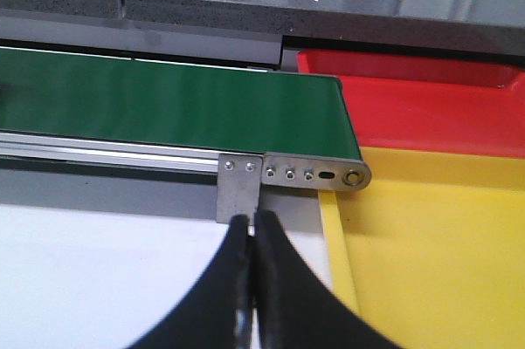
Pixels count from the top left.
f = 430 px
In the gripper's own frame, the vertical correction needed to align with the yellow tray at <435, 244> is 5.3 inches down.
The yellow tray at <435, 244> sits 10.9 inches from the gripper's fingertips.
